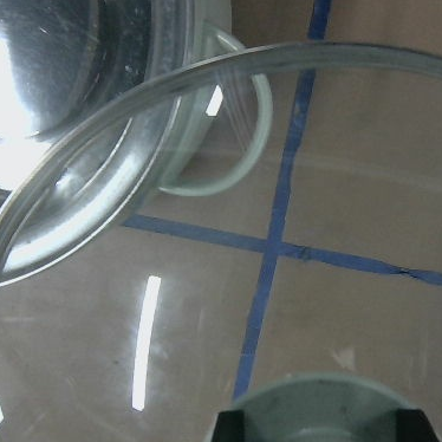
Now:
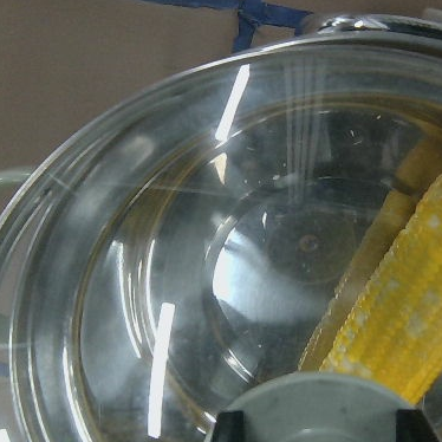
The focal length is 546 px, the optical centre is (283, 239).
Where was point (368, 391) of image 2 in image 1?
moved
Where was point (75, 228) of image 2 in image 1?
out of view
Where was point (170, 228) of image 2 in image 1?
out of view
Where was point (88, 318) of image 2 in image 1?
out of view
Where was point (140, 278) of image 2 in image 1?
out of view
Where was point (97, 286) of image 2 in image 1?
out of view
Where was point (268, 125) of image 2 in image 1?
out of view
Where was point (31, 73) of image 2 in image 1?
out of view
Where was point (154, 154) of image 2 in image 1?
out of view
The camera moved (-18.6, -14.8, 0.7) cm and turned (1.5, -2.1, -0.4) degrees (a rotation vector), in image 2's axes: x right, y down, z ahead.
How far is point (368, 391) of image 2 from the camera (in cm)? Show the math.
In image 1: it moved, so can't triangulate
Depth ≈ 15.0 cm
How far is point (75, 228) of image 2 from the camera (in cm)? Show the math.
In image 1: out of view, so can't triangulate
Depth ≈ 20.4 cm
